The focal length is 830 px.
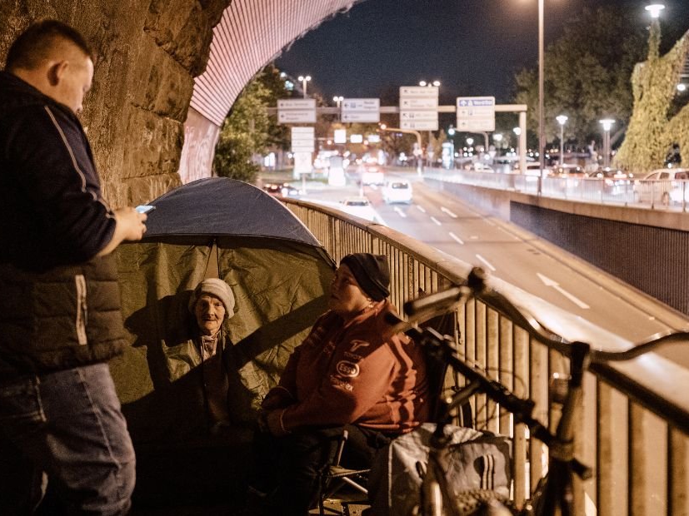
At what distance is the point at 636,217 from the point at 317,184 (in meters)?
50.1

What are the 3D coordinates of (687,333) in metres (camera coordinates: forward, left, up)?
(1.98, -0.81, -0.18)

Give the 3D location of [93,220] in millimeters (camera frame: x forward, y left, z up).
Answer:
(2434, 734, 108)

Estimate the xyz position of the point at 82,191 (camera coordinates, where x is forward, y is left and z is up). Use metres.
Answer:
(2.42, 0.76, 0.19)

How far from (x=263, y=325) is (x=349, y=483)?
1926 millimetres

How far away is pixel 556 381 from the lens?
2.29m

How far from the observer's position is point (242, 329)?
5634mm

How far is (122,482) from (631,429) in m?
1.56

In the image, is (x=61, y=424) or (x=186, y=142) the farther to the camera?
(x=186, y=142)

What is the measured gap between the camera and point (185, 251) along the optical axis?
18.9 feet

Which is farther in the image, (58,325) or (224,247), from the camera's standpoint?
(224,247)

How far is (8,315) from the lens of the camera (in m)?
2.37

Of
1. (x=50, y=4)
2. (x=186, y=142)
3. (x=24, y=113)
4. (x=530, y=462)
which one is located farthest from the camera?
(x=186, y=142)

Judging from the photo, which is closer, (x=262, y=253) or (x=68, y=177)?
(x=68, y=177)

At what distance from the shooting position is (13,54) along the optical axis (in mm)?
2612

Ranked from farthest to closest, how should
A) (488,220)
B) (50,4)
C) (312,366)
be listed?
(488,220) > (50,4) > (312,366)

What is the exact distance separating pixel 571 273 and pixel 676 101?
23787 millimetres

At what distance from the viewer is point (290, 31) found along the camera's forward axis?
22017mm

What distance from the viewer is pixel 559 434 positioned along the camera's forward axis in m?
2.20

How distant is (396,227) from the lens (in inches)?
1560

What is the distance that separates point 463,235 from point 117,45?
29335 millimetres

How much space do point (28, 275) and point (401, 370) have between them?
5.93ft

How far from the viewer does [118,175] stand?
28.0 feet
